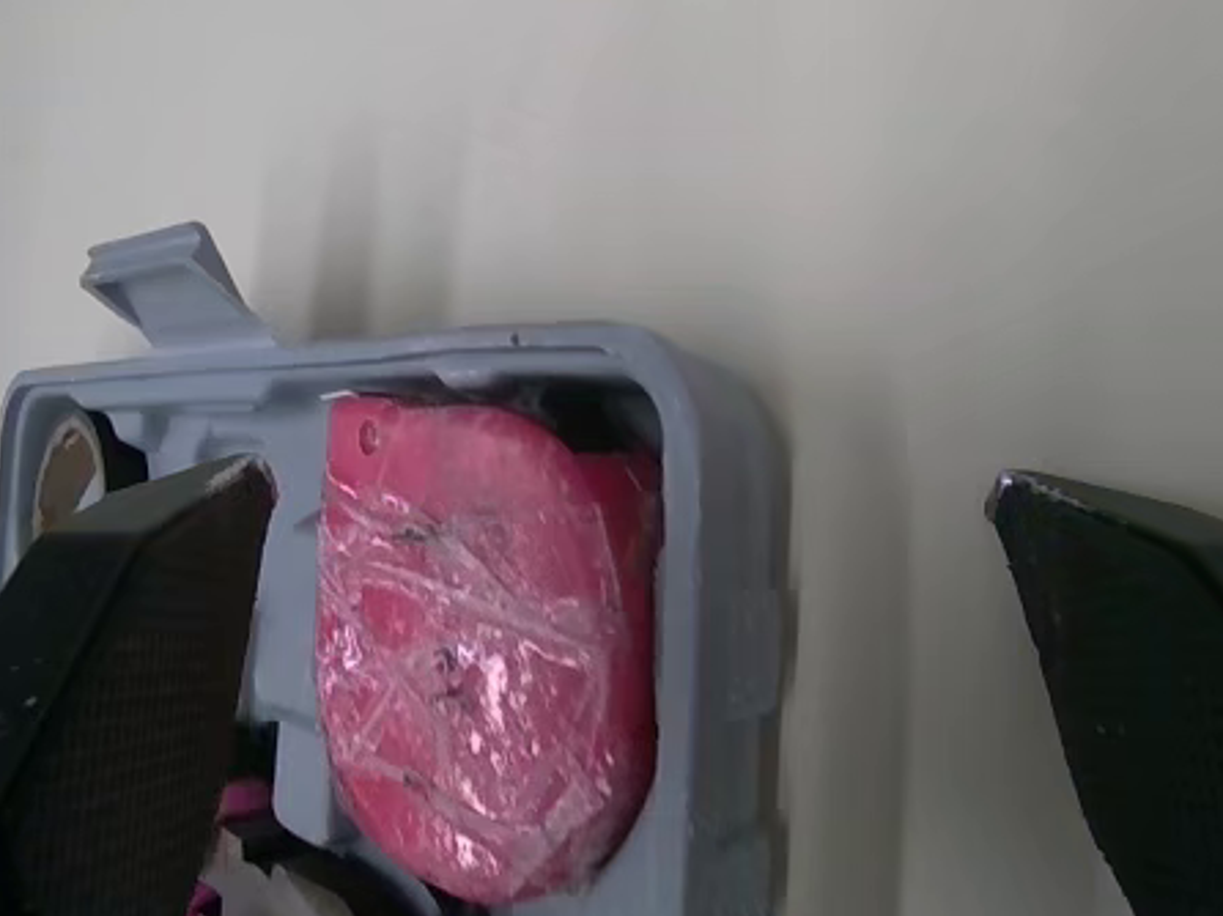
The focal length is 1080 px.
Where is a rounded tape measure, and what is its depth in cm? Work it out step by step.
Pixel: (481, 676)
Edge pixels: (480, 903), (492, 407)
Span in pixels = sqrt((492 - 480)^2 + (903 - 407)^2) = 496 px
Physical span: about 5.4 cm
Depth = focal length * physical span / span in pixels = 1080 * 5.4 / 496 = 11.8 cm
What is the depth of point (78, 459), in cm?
21.4
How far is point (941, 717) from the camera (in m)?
0.101
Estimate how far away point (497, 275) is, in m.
0.150
